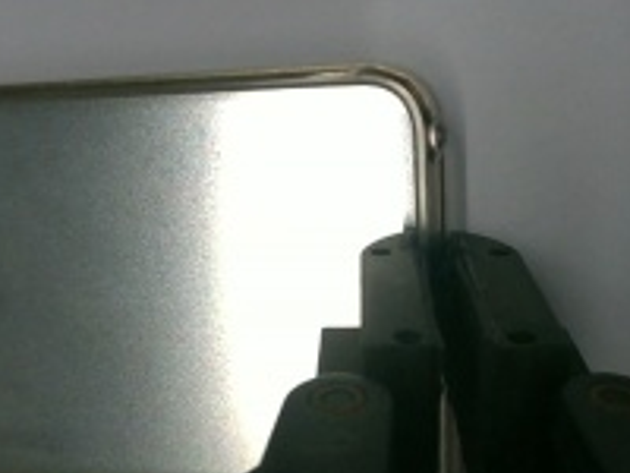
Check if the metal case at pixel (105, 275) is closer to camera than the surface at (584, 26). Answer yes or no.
No.

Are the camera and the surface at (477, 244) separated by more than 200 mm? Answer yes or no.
No.

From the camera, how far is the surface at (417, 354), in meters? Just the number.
0.072

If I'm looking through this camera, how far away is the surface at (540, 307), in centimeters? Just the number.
7.7

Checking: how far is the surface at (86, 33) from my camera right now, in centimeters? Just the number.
12.4

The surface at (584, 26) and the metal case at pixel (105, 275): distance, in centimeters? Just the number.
8.7

